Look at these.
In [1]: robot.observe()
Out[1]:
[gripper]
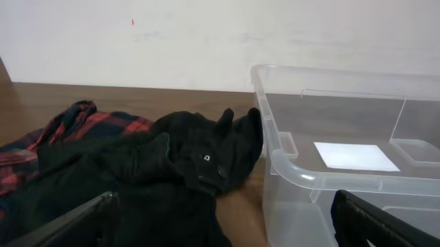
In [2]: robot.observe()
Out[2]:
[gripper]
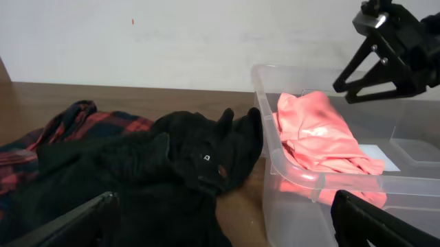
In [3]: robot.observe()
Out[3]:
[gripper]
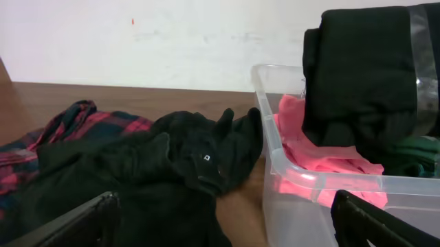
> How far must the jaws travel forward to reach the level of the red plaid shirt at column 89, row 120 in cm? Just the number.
25.4
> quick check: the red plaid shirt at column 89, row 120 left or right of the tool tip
left
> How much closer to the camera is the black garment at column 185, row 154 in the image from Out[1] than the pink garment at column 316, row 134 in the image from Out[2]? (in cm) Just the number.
7.1
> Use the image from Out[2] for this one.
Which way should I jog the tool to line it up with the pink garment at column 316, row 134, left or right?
right
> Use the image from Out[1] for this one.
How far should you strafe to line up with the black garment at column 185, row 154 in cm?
4.5 left
